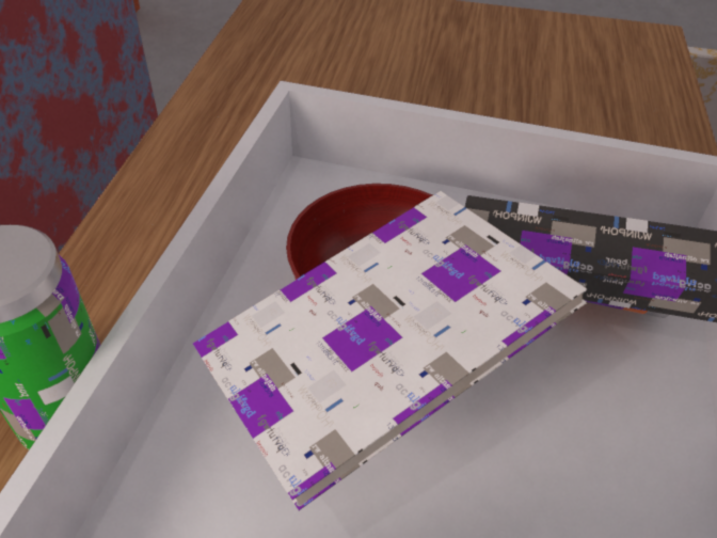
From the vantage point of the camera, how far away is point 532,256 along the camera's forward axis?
41.1cm

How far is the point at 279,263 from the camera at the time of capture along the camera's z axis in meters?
0.554

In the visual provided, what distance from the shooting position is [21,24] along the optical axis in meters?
0.780

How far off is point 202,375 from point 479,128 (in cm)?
30.8

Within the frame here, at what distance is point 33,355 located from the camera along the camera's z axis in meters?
0.358

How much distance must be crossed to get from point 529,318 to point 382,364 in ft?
0.284

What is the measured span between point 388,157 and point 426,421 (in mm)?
269

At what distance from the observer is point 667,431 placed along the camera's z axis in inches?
17.88

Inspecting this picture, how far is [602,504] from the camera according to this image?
1.369 ft

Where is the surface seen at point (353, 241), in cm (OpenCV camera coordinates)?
(-0.4, -2.3, 55.7)

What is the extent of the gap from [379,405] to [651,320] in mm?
273

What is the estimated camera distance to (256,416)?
37.2 cm

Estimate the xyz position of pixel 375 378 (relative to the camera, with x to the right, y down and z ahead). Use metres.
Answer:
(0.009, 0.060, 0.372)

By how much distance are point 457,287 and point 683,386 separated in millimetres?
201

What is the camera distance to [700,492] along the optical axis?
42.5cm

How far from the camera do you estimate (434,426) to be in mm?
452

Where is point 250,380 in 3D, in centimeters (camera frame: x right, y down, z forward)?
(-6.3, 6.5, 39.1)

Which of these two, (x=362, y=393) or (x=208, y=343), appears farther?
(x=208, y=343)

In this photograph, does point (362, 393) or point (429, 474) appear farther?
point (429, 474)

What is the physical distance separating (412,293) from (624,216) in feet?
0.940
